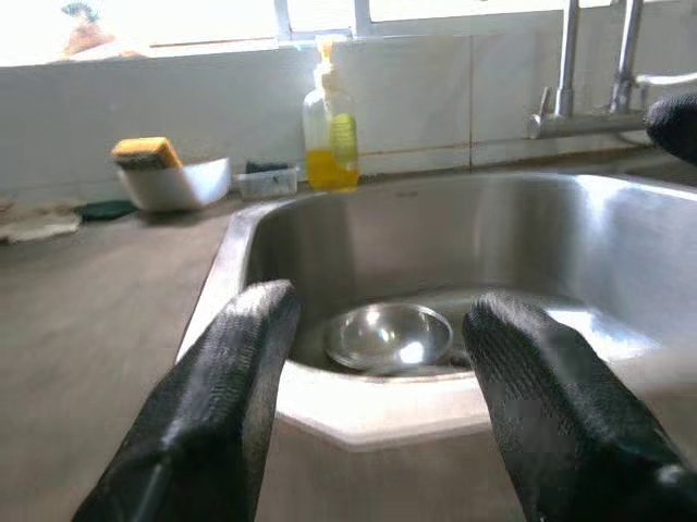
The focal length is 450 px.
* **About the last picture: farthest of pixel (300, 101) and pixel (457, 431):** Pixel (300, 101).
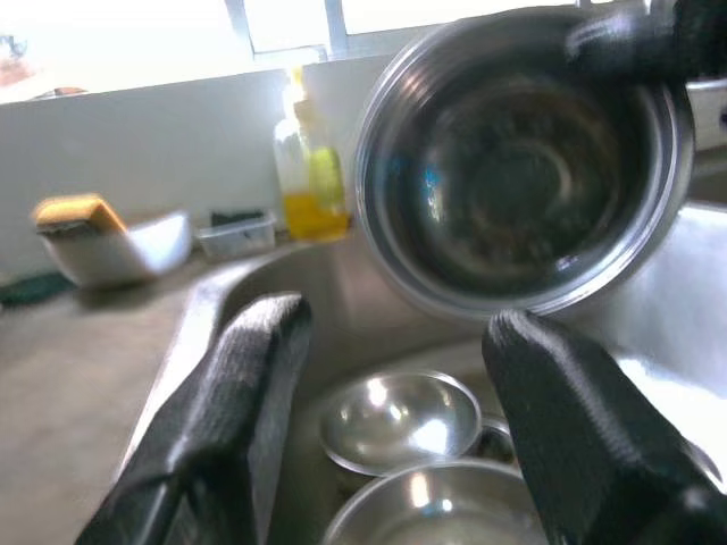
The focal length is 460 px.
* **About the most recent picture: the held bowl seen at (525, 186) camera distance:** 26.1 cm.
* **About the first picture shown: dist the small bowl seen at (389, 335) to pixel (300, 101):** 34.6 cm.
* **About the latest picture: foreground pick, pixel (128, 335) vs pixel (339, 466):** Pixel (128, 335).
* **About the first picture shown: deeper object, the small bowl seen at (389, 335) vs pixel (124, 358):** The small bowl seen at (389, 335).
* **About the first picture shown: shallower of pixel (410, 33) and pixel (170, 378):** Pixel (170, 378).
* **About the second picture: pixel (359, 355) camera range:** 55.1 cm.
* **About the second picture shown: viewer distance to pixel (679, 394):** 45.2 cm.
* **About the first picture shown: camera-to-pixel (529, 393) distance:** 7.4 cm.
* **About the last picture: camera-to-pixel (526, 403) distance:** 8.5 cm.
